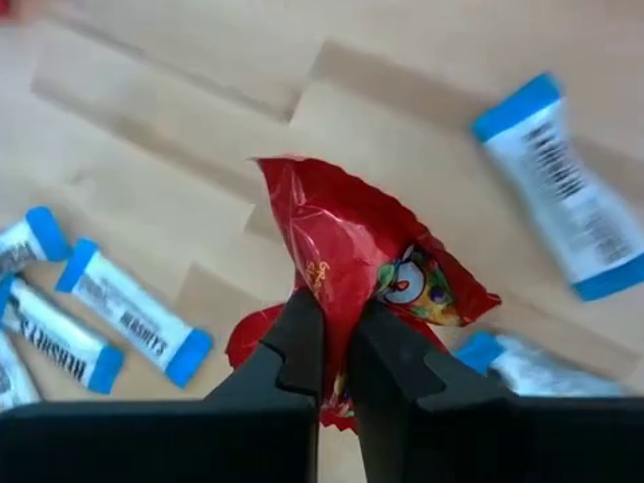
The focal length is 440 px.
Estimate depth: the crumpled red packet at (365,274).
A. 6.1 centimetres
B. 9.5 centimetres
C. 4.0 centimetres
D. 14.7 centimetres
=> B.
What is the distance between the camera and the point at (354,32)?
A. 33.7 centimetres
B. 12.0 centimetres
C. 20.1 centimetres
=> C.
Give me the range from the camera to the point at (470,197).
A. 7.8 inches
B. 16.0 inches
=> A.
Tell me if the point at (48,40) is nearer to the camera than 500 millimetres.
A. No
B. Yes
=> B.
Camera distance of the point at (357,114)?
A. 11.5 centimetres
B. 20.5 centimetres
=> B.
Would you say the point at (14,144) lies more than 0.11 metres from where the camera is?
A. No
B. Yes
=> B.
